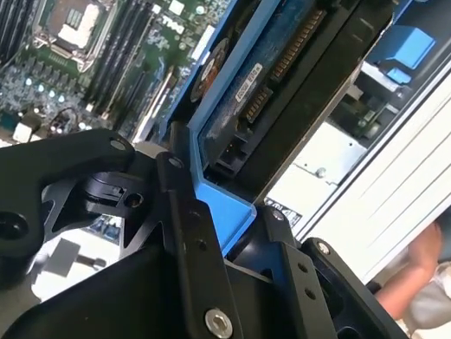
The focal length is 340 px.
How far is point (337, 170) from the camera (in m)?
0.313
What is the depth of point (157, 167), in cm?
10.9
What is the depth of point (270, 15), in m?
0.136
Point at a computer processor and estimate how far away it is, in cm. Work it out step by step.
Position in the image: (76, 10)
Endpoints: (40, 0), (107, 34)
Size in the image = √((107 - 40)² + (34 - 0)²) = 75 px
True size ≈ 7.8 cm
Distance from the camera = focal length × true size / size in the image = 340 × 7.8 / 75 = 35.4 cm
